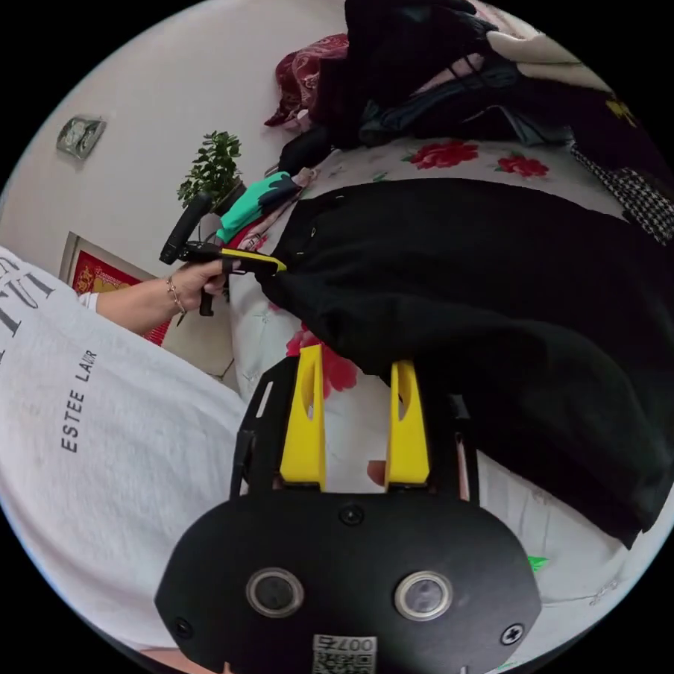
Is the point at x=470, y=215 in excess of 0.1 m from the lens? Yes
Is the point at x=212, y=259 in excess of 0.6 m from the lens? No
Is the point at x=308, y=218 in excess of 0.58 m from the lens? No
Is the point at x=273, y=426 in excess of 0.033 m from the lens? Yes
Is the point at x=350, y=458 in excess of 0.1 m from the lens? Yes
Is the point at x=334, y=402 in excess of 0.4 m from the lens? No
